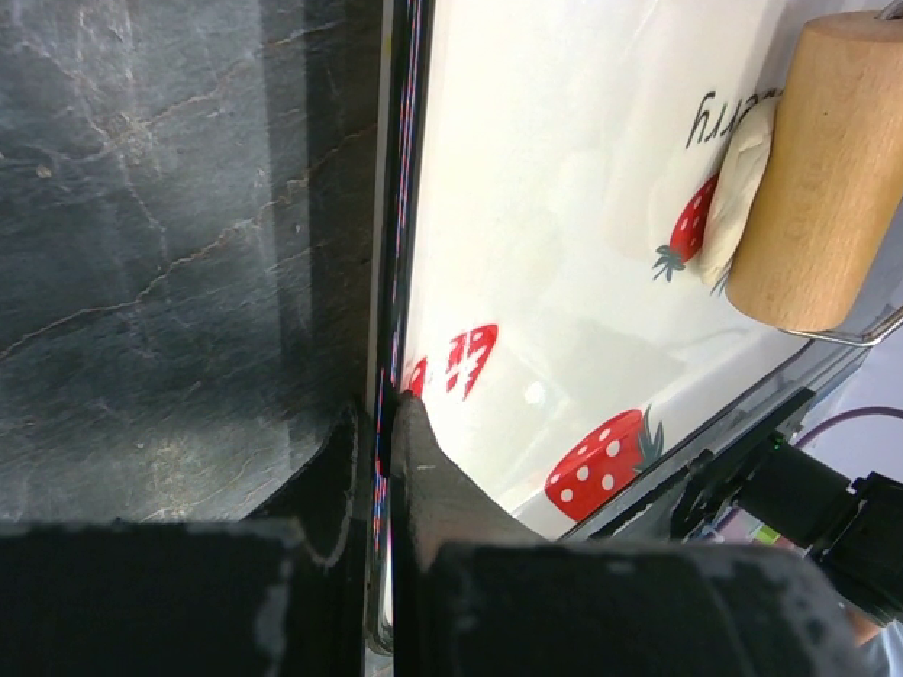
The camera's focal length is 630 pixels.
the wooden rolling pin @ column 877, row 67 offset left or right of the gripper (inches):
5.5 right
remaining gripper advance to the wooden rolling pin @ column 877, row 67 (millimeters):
87
